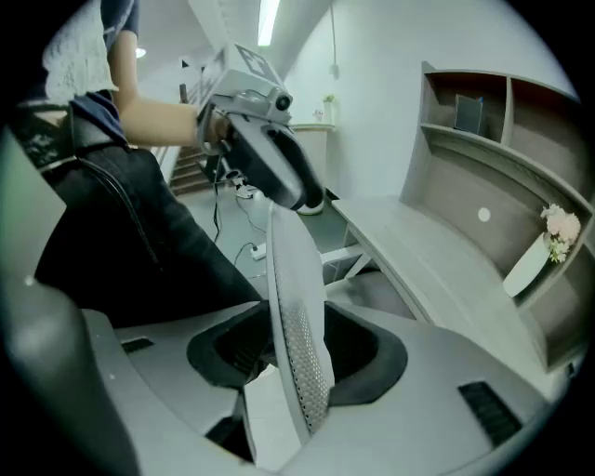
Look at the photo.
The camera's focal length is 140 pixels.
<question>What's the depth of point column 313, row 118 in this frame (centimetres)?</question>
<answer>It's about 117 centimetres away.</answer>
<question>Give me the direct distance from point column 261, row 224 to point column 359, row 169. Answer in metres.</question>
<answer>Roughly 0.90 metres.</answer>
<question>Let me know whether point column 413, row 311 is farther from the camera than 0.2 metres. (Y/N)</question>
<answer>Y</answer>
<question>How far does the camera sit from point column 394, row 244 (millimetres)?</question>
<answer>334 millimetres.</answer>
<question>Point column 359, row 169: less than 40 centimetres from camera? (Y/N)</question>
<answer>N</answer>
